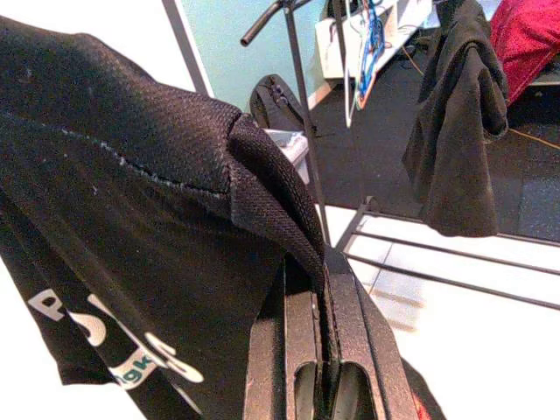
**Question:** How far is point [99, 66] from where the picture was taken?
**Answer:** 7.7 cm

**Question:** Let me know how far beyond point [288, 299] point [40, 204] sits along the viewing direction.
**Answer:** 6.2 cm

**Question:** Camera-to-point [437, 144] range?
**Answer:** 61.9 cm

